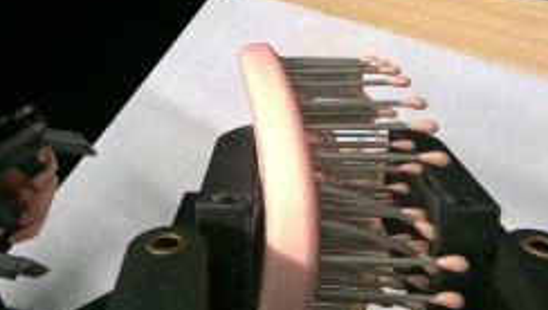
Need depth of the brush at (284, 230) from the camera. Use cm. 7.5 cm
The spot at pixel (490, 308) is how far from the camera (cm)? 7.9 cm
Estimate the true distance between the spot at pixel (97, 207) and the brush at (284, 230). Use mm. 567 mm
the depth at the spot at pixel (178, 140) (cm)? 58.2 cm
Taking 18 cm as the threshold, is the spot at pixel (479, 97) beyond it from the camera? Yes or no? Yes
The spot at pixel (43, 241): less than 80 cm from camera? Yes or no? Yes
